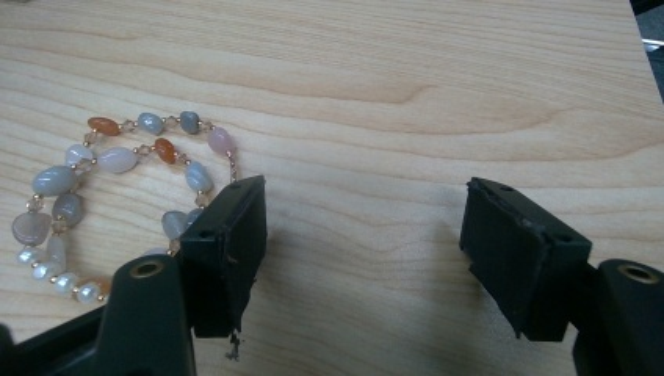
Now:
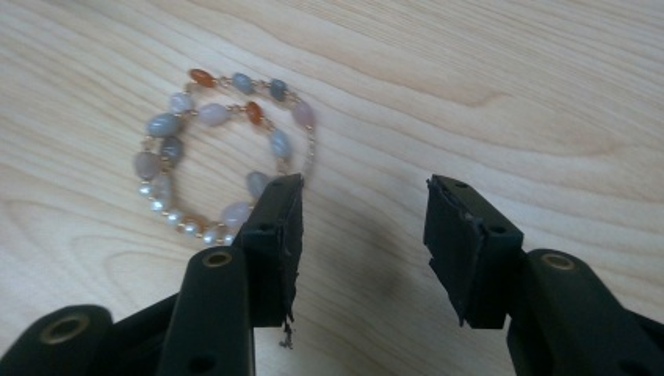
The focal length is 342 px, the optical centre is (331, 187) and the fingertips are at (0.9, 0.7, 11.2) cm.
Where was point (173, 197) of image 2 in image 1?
[70, 261]
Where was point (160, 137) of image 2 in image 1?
[53, 195]
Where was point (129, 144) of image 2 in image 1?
[15, 213]
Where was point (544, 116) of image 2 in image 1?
[474, 99]
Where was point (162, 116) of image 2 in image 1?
[51, 169]
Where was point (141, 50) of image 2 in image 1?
[36, 113]
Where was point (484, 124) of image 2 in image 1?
[417, 117]
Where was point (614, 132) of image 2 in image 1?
[547, 101]
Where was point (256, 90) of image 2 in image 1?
[167, 129]
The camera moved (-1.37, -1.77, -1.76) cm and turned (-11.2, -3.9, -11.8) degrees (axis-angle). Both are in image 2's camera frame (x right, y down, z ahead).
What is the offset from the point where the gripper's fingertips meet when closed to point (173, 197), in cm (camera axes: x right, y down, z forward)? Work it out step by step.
Match in image 1: (70, 261)
Lens distortion: small
Without the rotation = (70, 261) rotated by (11.2, 3.9, 11.8) degrees = (104, 142)
Parallax in x = 104 - 173 = -69 px
Pixels from centre = 104 - 331 = -227 px
Depth = (focal length * move right - pixels from centre * move ahead) / parallax = (342 * (-1.37) - (-227) * (-1.76)) / (-69) = (-468.54 - 399.52) / (-69) = -868.06 / (-69) = 12.6 cm
Right of the camera = (x - centre x) * depth / focal length = (173 - 331) * 12.6 / 342 = -5.8 cm
Down from the camera = (y - centre y) * depth / focal length = (197 - 187) * 12.6 / 342 = 0.4 cm
Offset = (right, down, depth) - fingertips = (-5.8, 0.4, 12.6) - (0.9, 0.7, 11.2) = (-6.7, -0.3, 1.4) cm
Between the fingers? no
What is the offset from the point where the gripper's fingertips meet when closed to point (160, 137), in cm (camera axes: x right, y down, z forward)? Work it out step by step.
Match in image 1: (53, 195)
Lens distortion: small
Without the rotation = (53, 195) rotated by (11.2, 3.9, 11.8) degrees = (93, 75)
Parallax in x = 93 - 160 = -67 px
Pixels from centre = 93 - 331 = -238 px
Depth = (focal length * move right - pixels from centre * move ahead) / parallax = (342 * (-1.37) - (-238) * (-1.76)) / (-67) = (-468.54 - 418.88) / (-67) = -887.42 / (-67) = 13.2 cm
Right of the camera = (x - centre x) * depth / focal length = (160 - 331) * 13.2 / 342 = -6.6 cm
Down from the camera = (y - centre y) * depth / focal length = (137 - 187) * 13.2 / 342 = -1.9 cm
Offset = (right, down, depth) - fingertips = (-6.6, -1.9, 13.2) - (0.9, 0.7, 11.2) = (-7.5, -2.6, 2.0) cm
Between the fingers? no
